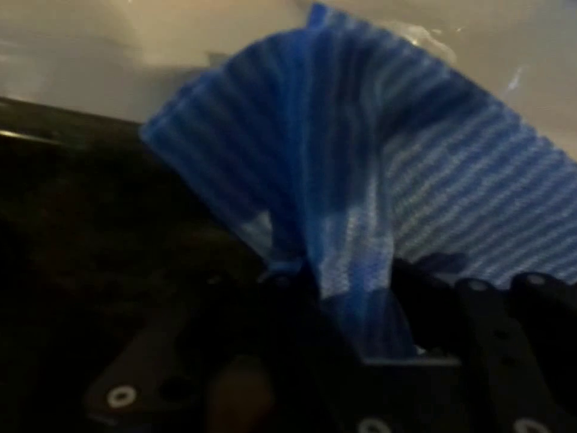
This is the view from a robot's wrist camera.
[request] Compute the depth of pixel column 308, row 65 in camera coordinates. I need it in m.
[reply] 0.131 meters
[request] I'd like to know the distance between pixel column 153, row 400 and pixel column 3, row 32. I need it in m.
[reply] 0.150 meters
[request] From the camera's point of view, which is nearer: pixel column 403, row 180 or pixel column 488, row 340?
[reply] pixel column 488, row 340
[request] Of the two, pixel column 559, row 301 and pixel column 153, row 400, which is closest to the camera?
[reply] pixel column 153, row 400
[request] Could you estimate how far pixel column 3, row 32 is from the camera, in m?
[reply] 0.156 meters
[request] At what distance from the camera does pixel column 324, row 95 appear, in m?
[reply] 0.133 meters
